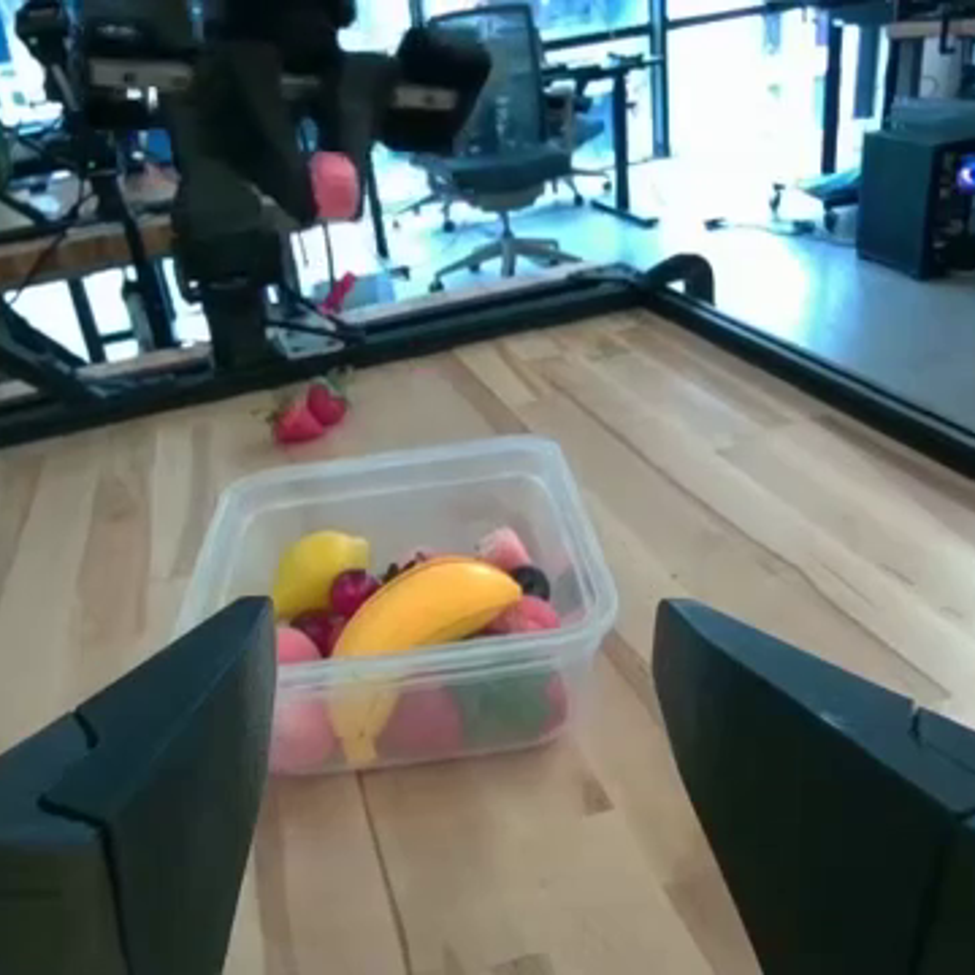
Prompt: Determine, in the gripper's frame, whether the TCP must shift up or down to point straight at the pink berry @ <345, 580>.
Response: Move the gripper down.

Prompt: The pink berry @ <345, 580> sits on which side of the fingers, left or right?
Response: The answer is left.

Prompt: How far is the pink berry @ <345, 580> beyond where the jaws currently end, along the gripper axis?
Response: I'd say 268 millimeters.

